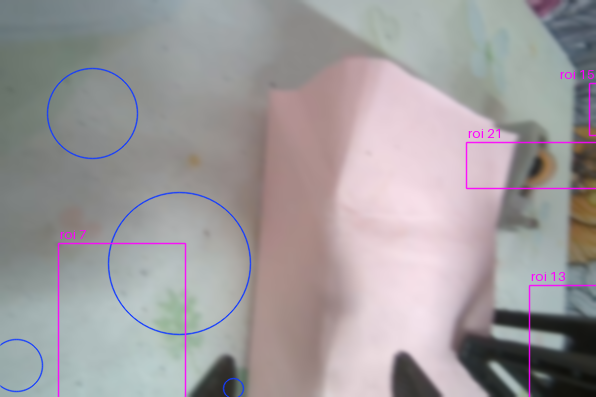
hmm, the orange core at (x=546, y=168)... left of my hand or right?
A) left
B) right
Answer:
B)
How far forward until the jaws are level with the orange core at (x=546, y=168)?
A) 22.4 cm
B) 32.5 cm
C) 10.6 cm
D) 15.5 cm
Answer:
A)
